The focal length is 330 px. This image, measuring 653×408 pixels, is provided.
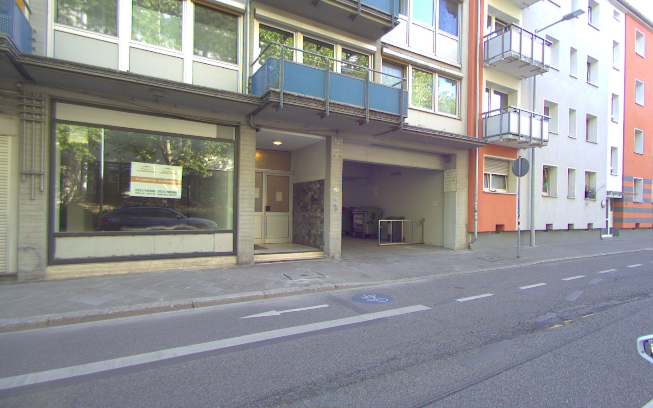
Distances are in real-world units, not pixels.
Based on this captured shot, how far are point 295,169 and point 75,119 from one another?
20.0 ft

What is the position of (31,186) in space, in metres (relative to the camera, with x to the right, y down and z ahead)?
(-5.50, -0.36, 6.20)

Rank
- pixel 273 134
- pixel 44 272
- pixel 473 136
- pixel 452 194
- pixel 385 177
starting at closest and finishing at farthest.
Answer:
1. pixel 44 272
2. pixel 273 134
3. pixel 473 136
4. pixel 452 194
5. pixel 385 177

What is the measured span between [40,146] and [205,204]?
5.34 metres

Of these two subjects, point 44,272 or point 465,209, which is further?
point 465,209

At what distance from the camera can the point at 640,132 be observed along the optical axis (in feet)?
66.2

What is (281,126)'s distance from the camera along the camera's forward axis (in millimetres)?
8696

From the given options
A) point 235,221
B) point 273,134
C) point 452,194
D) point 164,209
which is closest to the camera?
point 235,221

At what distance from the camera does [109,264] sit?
22.7ft

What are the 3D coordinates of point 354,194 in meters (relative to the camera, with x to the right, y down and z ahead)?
(1.36, -0.59, 17.80)

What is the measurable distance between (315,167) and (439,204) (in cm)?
552

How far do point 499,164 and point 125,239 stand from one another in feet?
43.4

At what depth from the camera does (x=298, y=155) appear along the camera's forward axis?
1113 cm

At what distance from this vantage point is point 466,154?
1236 cm

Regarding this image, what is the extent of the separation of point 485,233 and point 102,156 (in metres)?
16.1

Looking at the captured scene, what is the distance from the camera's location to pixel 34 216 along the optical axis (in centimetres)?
622

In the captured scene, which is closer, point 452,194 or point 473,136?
point 473,136

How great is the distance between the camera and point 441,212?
12.6m

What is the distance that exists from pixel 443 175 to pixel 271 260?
744cm

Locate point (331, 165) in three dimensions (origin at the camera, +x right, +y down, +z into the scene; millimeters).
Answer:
(61, -1116, 9437)

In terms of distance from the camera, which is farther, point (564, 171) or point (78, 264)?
point (564, 171)

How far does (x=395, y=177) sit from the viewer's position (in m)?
15.0

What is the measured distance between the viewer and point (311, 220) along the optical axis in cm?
1024
